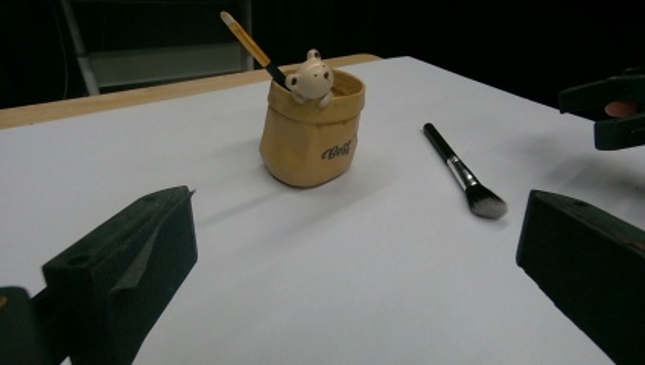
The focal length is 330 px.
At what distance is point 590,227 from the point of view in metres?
0.068

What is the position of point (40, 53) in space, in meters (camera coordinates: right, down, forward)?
(-1.134, -0.519, 1.315)

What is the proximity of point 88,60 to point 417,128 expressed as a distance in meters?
1.507

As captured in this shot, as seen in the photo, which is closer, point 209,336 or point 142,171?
point 209,336

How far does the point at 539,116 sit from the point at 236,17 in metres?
1.540

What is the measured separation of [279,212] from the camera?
0.250 metres

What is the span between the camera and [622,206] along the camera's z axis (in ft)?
0.999

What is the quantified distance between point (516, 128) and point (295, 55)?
1.680 m

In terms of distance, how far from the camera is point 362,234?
9.42 inches

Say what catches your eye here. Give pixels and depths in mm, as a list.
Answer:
- yellow handle (245, 40): 226 mm

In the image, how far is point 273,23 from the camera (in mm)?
1745

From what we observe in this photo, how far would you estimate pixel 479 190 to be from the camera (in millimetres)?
274

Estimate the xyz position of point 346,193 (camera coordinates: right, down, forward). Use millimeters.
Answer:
(19, 9, 276)

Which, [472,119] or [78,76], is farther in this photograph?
[78,76]

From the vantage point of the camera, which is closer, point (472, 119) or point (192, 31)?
point (472, 119)

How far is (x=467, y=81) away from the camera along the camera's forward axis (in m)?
0.556

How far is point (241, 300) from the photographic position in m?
0.186

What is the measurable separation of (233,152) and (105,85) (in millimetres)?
1488
